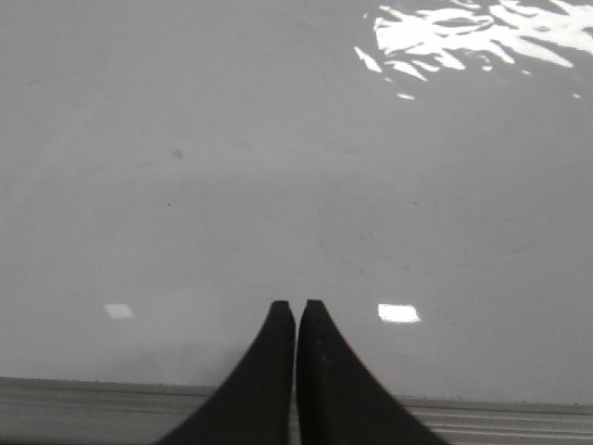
Range to point column 398, row 100 (inches)?
Answer:
7.1 inches
Less than 20 inches between the lens and the bare board at column 279, row 168? True or false?
Answer:
true
Estimate the distance that separates point column 171, row 144 and the bare board at column 279, row 168. [inches]
Answer:
1.8 inches
Estimate depth: point column 171, row 144. [inches]
Answer:
7.2 inches
What distance is point column 311, row 44 from the camera at (inches)?
Answer:
7.4 inches
What's the camera depth reading for point column 285, row 314 (inches)?
Answer:
4.1 inches
Depth estimate for point column 180, row 335, please. [inches]
Answer:
6.3 inches
So how far away from us is point column 85, row 25 in this picture (inches)?
Answer:
7.6 inches
